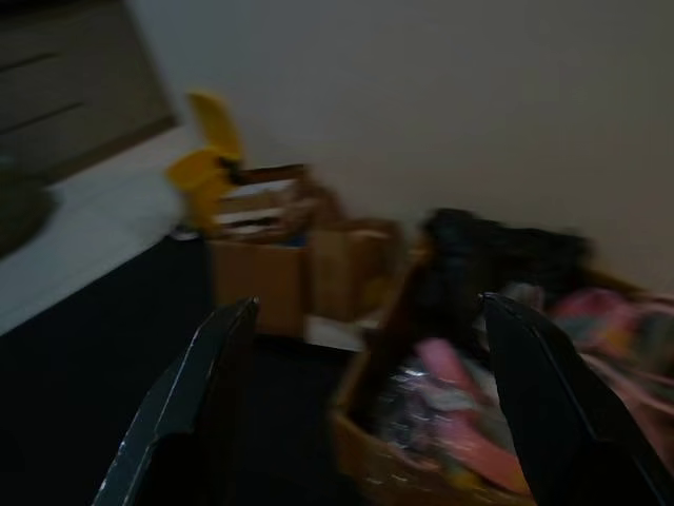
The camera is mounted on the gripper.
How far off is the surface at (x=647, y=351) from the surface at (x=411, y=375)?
Around 31 centimeters.
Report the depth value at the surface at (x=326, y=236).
Around 92 centimeters.
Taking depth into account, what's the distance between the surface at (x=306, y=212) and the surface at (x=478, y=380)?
Around 55 centimeters.
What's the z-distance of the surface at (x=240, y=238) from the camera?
Around 99 centimeters.
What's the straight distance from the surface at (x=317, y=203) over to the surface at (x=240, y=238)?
Around 20 centimeters.
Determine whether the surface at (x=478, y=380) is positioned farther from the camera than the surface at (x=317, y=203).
No.
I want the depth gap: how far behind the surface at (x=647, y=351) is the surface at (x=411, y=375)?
Around 11 centimeters.
